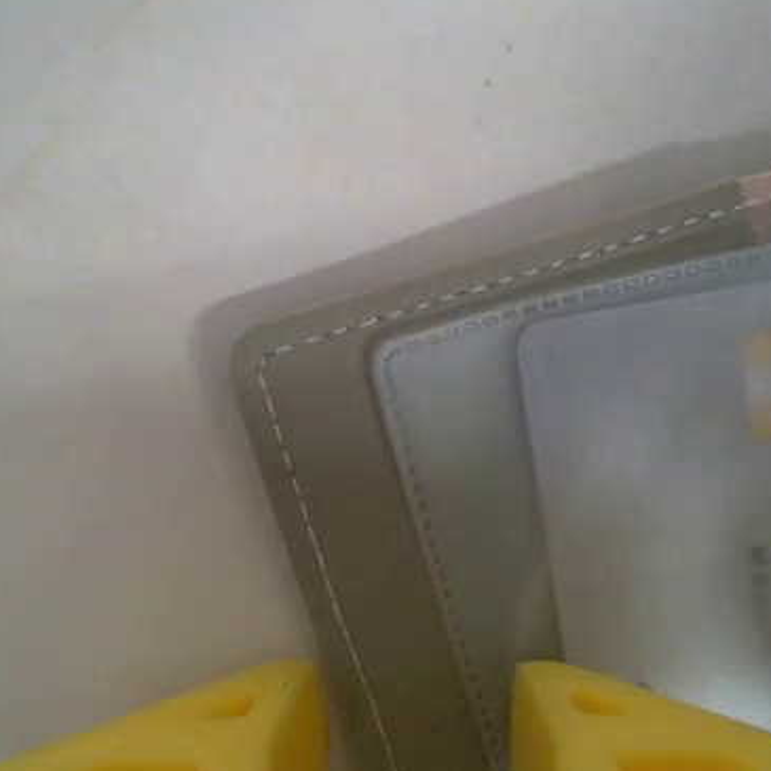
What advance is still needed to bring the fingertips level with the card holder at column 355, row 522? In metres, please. 0.008 m
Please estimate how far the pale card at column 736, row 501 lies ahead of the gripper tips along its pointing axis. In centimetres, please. 1.4 cm
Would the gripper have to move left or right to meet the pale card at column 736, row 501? right
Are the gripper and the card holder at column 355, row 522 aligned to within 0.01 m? no
